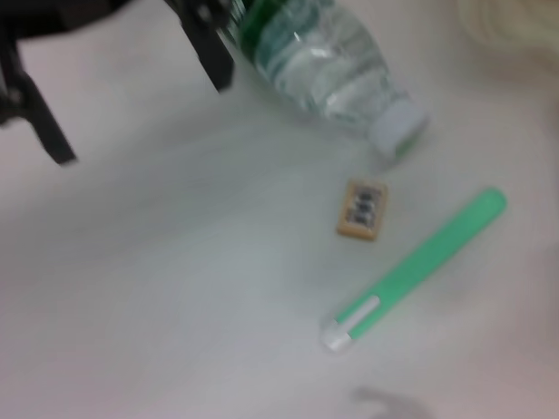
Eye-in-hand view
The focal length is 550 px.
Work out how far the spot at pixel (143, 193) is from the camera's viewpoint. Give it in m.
0.337

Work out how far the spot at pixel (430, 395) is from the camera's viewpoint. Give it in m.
0.281

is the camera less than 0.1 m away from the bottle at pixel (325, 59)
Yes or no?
No

